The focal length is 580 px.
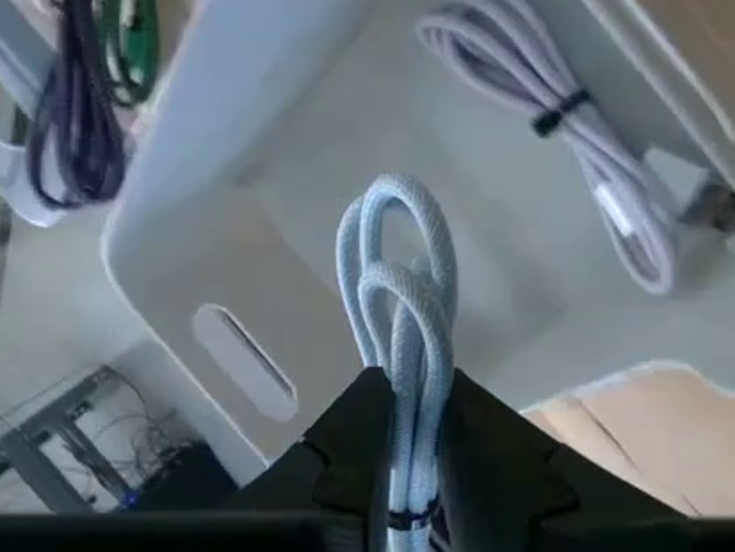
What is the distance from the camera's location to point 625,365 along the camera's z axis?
152 mm

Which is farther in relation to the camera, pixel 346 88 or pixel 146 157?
pixel 346 88

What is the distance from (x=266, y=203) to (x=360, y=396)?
0.594 ft

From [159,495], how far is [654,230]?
2601mm

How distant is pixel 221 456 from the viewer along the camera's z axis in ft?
8.399

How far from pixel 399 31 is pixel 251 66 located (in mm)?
51

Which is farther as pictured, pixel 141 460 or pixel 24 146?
pixel 141 460

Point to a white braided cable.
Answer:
(403, 310)

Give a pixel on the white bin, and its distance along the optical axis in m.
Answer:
(280, 203), 0.256 m

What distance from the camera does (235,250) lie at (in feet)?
0.827

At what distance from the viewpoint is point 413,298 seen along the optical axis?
93 millimetres

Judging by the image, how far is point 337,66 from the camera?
21.3cm

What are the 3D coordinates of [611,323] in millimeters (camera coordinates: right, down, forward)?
(77, 15, 180)

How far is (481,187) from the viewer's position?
209 mm

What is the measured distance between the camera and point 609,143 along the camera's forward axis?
16.7 cm

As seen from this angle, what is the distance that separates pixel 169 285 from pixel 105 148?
57 mm

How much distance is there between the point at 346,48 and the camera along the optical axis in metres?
0.207

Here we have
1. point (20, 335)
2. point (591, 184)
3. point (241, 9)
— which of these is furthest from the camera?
point (20, 335)

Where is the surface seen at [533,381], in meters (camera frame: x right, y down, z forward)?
(0.053, 0.034, 0.181)
